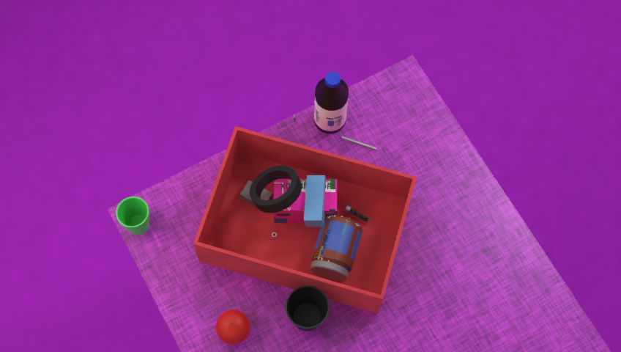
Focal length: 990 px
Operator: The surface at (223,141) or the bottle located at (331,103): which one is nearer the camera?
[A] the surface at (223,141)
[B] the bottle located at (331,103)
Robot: B
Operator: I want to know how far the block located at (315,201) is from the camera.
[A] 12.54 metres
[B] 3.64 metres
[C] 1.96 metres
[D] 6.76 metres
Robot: C
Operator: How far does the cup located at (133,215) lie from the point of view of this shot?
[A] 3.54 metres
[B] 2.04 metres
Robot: B
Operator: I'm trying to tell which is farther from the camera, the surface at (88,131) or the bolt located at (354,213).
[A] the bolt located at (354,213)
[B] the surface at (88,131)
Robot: B
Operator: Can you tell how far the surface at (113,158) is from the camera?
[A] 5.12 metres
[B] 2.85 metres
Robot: B
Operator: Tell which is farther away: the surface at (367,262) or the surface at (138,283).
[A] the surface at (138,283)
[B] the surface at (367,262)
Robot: A
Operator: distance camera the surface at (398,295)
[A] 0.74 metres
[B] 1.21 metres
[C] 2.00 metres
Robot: C
